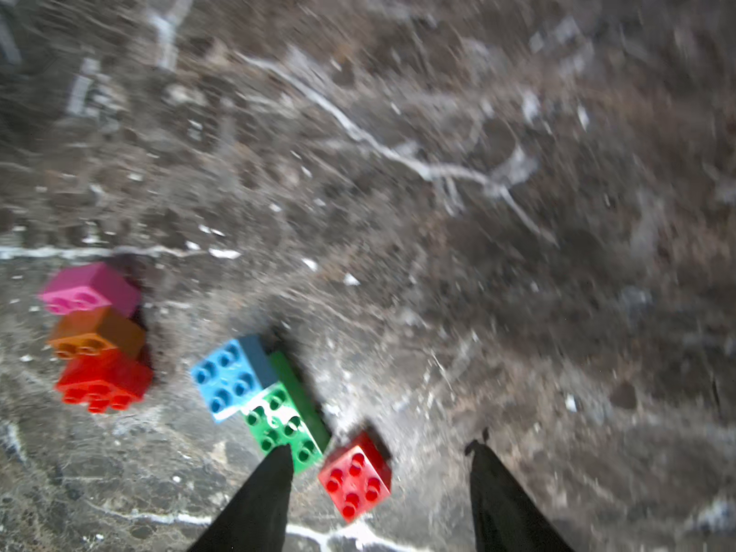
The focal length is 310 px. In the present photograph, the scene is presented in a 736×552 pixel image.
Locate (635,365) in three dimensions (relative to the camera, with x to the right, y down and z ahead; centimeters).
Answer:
(15.9, 5.0, 17.7)

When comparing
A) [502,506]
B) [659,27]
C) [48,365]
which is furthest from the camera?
[48,365]

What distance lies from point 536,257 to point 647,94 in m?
0.108

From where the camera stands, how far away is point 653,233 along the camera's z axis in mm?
176

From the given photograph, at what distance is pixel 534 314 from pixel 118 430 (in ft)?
0.942

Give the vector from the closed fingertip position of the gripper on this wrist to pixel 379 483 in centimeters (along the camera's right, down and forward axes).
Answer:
(0.3, 5.9, 8.2)

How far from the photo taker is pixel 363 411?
19.7cm

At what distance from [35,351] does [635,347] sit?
398mm

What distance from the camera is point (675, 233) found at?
0.175 metres

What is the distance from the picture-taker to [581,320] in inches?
7.12

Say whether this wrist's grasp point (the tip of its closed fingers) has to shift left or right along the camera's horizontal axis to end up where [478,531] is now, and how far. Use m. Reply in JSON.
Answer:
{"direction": "right", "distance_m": 0.027}

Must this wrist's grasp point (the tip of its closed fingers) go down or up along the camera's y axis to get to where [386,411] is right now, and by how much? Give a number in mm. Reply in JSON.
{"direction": "down", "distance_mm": 27}

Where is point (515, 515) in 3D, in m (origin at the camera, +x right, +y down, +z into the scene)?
(0.031, 0.047, 0.063)

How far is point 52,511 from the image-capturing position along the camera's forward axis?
0.733 ft

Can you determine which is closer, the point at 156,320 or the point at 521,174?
the point at 521,174

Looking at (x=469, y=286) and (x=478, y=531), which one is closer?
(x=478, y=531)

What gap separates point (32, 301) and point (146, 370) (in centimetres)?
10.1

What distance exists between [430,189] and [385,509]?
0.191m

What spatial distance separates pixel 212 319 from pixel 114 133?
137mm

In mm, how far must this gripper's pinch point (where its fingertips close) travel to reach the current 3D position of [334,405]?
111

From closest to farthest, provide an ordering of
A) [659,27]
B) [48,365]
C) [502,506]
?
[502,506]
[659,27]
[48,365]

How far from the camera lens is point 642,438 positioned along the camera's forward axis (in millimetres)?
176

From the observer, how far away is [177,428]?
212 millimetres

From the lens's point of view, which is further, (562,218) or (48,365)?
(48,365)

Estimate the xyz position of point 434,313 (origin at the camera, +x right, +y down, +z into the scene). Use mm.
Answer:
(42, 22, 192)

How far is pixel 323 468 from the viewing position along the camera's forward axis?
183 mm

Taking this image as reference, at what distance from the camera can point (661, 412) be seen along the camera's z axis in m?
0.175
